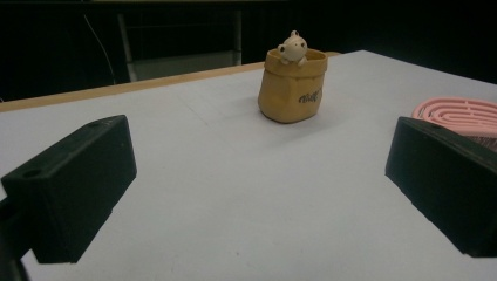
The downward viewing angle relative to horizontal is 33°.
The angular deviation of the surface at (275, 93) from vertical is 9°.
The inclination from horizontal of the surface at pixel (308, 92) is 87°.
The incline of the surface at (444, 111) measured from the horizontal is 13°.
